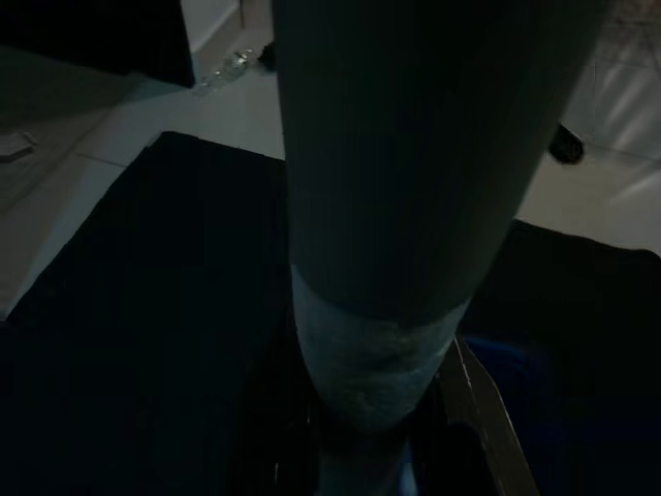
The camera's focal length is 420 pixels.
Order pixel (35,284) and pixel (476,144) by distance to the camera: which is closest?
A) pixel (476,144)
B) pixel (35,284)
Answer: A
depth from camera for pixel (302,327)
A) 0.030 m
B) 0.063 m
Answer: B
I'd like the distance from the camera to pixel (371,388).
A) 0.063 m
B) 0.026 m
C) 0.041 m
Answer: A
